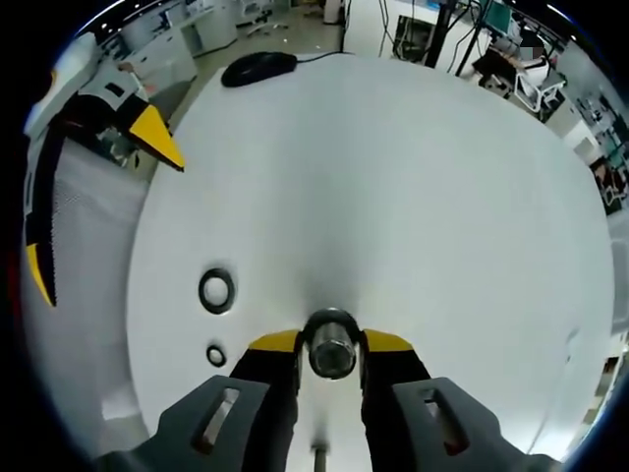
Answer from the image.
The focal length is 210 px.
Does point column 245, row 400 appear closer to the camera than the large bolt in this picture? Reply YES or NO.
YES
